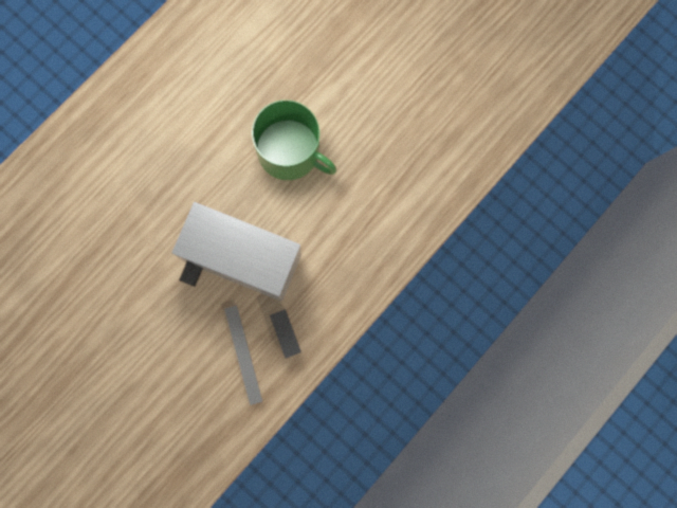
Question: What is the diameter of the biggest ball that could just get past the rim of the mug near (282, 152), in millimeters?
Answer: 96 millimeters

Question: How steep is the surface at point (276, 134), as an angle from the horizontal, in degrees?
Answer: 0 deg

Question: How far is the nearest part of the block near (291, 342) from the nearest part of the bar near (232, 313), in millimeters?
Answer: 45 millimeters

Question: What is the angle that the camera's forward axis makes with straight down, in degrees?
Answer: 8 deg

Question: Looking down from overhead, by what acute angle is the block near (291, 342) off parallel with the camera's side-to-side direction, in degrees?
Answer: 69 deg

